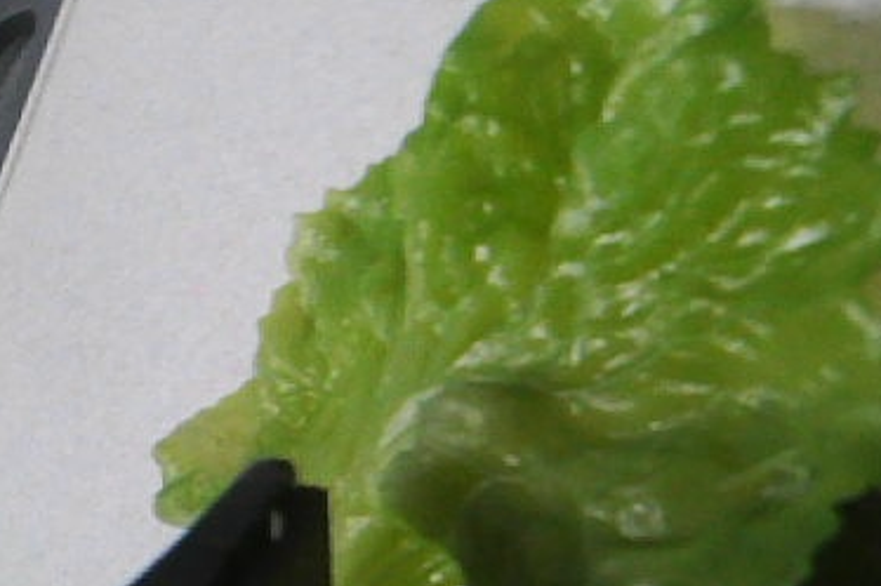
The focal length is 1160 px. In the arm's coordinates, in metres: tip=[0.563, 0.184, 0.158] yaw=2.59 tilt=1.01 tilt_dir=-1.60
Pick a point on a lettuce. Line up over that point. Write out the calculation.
Lettuce: at (580, 365)
Where the gripper would land: (555, 541)
Error right in the picture ≈ 0.003 m
Error up in the picture ≈ 0.018 m
Picture right, in the arm's axes = (cos(yaw), sin(yaw)) = (cos(2.59), sin(2.59)) = (-0.852, 0.524)
Picture up, in the arm's axes = (-sin(yaw), cos(yaw)) = (-0.524, -0.852)
Move = error right × picture right + error up × picture up = 0.003 × (-0.852, 0.524) + 0.018 × (-0.524, -0.852) = (-0.012, -0.014) m
New position = tip + move = (0.563, 0.184) + (-0.012, -0.014) = (0.551, 0.170) m
Distance to move = √((-0.012)² + (-0.014)²) = 0.018 m
Lined up already (within 0.02 m)? 0.018 < 0.02, so yes
